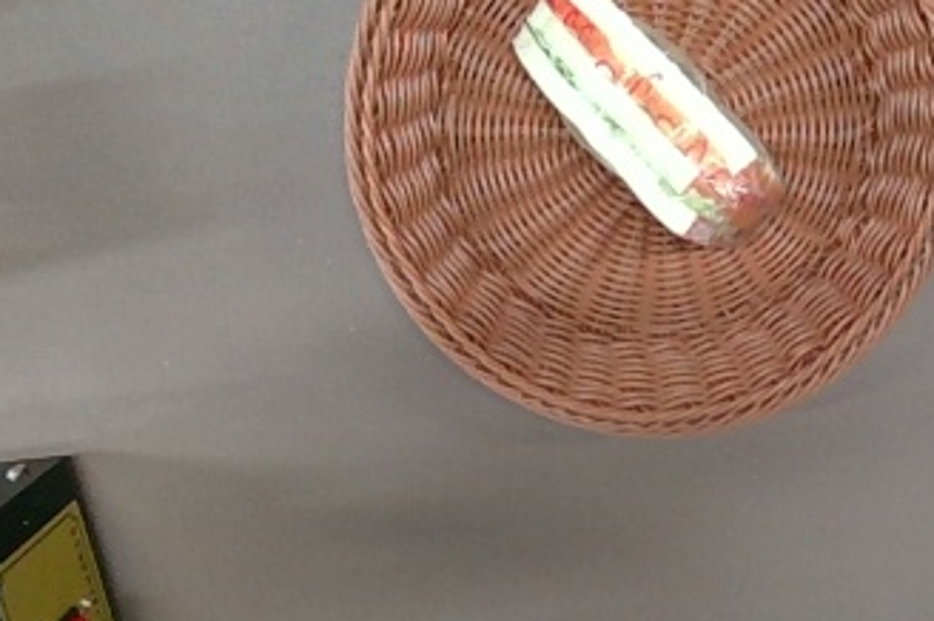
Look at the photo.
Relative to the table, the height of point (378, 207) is 6 cm.
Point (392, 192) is 5 cm above the table.
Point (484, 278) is 2 cm above the table.
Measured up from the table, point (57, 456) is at 0 cm.
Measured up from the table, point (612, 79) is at 9 cm.
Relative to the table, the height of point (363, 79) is 6 cm.
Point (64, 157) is 0 cm above the table.
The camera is 59 cm above the table.
